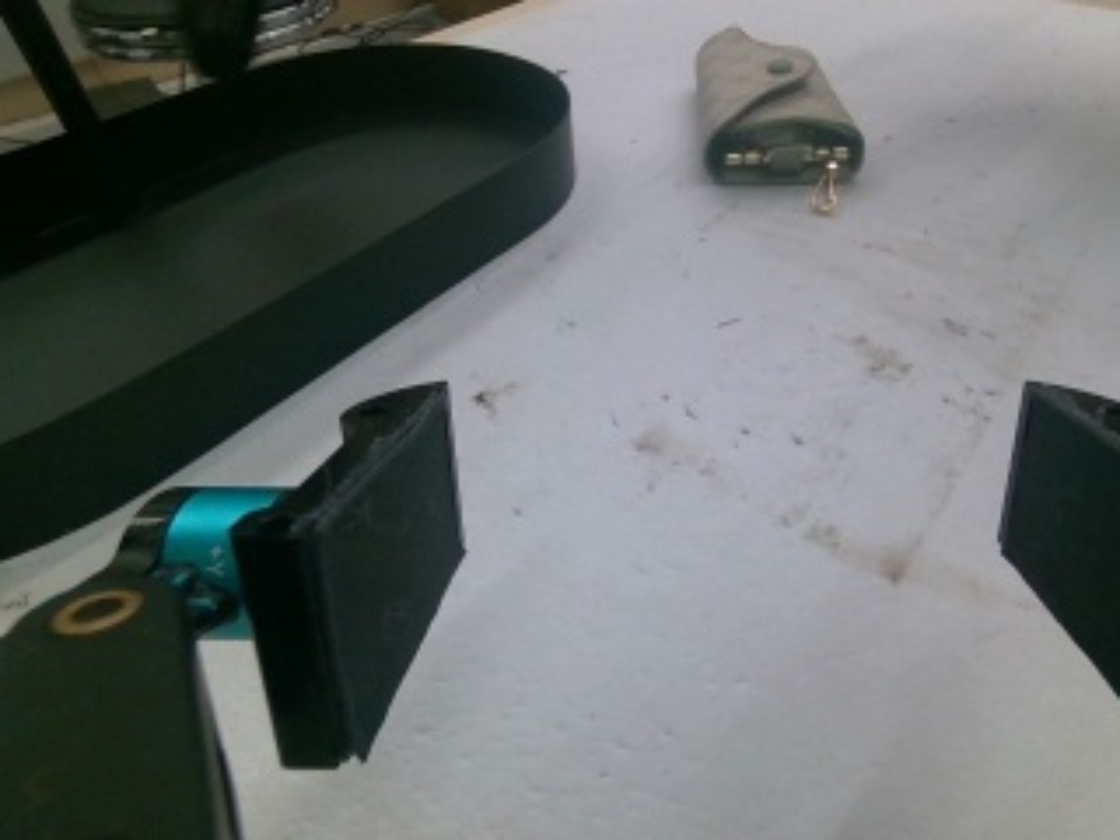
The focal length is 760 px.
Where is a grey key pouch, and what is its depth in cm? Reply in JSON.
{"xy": [782, 127], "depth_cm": 29.3}
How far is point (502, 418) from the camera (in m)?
0.206
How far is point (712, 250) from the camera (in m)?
0.271
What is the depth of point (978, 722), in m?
0.145
